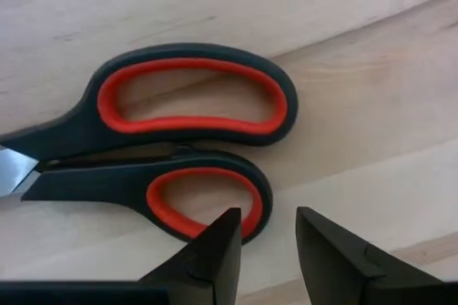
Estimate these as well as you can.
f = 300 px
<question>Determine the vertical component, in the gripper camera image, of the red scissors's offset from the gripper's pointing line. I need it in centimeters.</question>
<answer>up: 1.7 centimetres</answer>
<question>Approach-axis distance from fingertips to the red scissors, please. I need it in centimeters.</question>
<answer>about 0.6 centimetres</answer>
